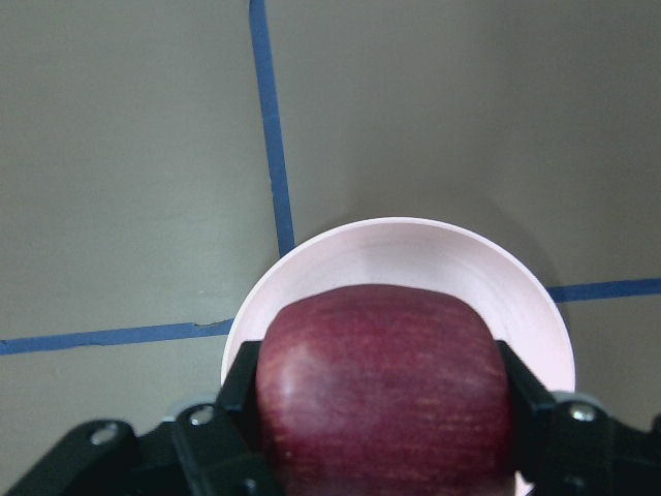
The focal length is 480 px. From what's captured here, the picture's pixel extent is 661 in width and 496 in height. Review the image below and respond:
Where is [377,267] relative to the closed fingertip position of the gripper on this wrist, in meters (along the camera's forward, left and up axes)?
(0.118, -0.011, 0.027)

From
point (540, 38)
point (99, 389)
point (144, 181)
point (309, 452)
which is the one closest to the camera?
point (309, 452)

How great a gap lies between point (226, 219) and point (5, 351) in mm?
171

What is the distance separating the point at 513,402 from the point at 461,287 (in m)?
0.158

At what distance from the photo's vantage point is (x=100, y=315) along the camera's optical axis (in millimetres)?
302

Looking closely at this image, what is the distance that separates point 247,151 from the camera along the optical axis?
28.1 cm

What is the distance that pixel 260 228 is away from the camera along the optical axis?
288mm

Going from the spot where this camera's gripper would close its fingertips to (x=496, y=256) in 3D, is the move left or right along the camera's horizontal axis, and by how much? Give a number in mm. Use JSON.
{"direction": "right", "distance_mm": 73}

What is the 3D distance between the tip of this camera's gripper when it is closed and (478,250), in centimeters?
12.6

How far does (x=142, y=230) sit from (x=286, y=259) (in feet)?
0.319

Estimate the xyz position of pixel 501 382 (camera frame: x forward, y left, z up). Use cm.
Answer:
(12.6, -4.2, -3.6)

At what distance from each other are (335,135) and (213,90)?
74mm

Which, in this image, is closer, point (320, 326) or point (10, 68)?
point (320, 326)

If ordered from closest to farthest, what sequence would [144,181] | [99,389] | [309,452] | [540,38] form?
[309,452] < [540,38] < [144,181] < [99,389]

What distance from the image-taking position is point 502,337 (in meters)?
0.283

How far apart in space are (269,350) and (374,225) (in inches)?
5.31

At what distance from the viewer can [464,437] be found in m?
0.119

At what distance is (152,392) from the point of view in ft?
1.016

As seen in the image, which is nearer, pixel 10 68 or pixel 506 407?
pixel 506 407

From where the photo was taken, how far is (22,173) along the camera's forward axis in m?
0.289

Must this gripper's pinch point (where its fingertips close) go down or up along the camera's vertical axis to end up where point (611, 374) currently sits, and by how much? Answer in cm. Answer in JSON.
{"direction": "down", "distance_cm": 4.0}

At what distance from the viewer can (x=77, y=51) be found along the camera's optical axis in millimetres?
276

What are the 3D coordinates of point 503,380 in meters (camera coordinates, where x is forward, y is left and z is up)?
(0.125, -0.043, -0.035)

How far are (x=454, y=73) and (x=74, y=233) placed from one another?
9.58 inches

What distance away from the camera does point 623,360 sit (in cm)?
29.3

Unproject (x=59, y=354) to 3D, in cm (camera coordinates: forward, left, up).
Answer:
(30.8, 17.9, -7.0)

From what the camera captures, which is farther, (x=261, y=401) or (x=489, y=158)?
(x=489, y=158)
